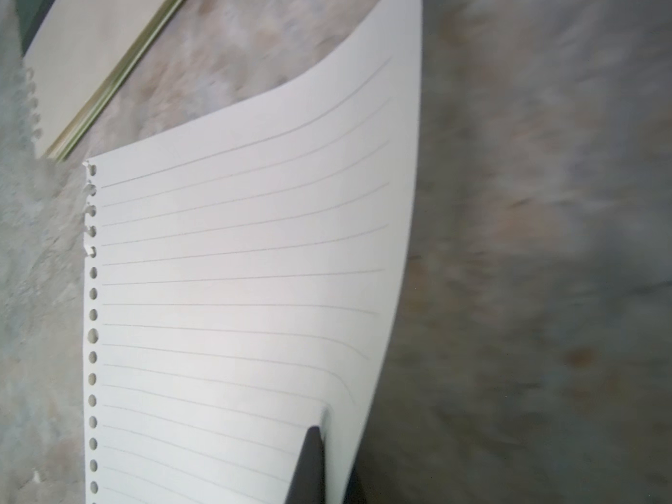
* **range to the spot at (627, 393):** 2.8 in
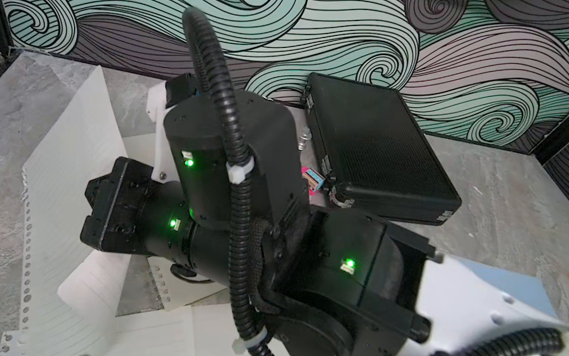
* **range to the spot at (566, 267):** 23.7 in
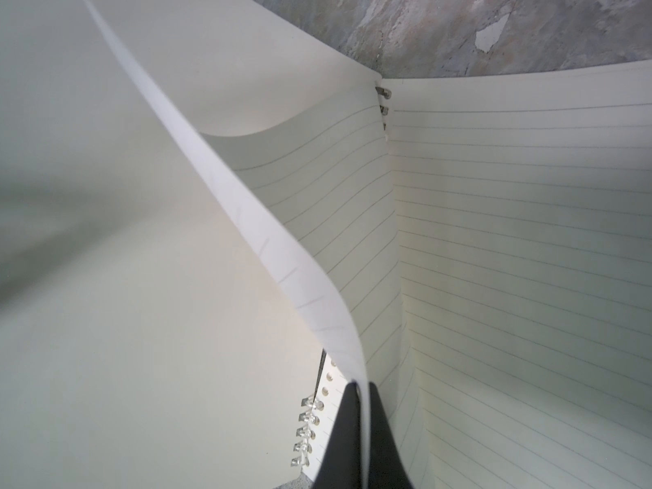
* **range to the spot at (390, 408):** 4.3 in
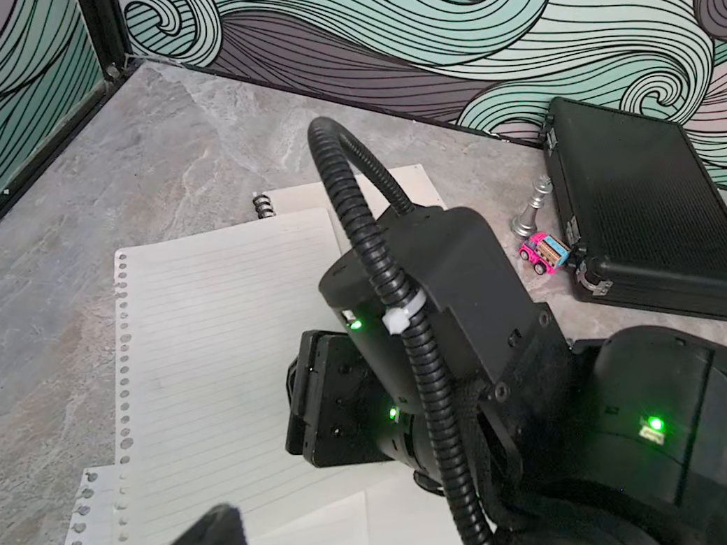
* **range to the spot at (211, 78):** 25.3 in
